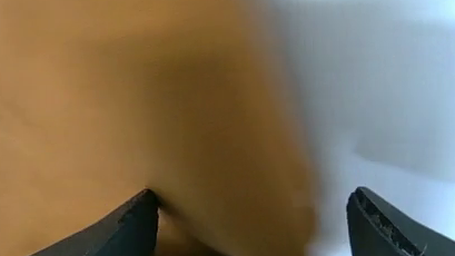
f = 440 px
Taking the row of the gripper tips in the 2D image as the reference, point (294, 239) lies below it.
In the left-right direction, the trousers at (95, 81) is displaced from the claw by 0.059 m to the left.
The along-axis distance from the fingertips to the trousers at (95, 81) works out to 0.043 m.
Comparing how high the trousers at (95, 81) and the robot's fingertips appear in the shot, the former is higher.
